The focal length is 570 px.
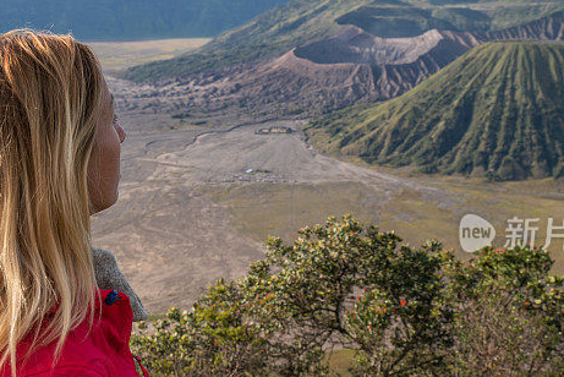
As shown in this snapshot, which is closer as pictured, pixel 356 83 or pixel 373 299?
pixel 373 299

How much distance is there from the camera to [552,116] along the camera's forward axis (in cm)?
5557

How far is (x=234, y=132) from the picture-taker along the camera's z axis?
64131mm

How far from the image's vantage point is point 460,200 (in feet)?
142

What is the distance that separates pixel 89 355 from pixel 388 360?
29.5 feet

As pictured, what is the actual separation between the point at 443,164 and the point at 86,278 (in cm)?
5288

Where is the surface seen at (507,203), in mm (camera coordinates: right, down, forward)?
(16106, 1183, 42623)

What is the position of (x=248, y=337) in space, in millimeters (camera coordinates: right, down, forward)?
(-512, 2290, 8679)

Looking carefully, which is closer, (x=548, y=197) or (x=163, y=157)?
(x=548, y=197)

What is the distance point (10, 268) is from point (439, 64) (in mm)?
85348

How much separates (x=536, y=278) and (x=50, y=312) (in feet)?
31.1

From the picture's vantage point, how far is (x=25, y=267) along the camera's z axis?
111cm

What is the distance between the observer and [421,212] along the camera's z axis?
40.2 meters

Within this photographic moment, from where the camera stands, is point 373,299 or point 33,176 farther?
point 373,299

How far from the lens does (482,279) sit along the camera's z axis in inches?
398

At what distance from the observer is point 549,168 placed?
49.8 m

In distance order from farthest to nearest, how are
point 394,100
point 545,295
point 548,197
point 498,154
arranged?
point 394,100 → point 498,154 → point 548,197 → point 545,295

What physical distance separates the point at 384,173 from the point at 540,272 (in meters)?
41.3

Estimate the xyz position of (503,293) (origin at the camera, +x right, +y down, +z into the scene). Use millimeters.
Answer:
(3494, 1672, 9277)

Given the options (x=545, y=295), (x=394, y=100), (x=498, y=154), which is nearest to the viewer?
(x=545, y=295)

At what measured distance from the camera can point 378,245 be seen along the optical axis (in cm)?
963

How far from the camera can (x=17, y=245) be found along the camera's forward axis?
3.62ft

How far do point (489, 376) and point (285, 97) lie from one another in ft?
234
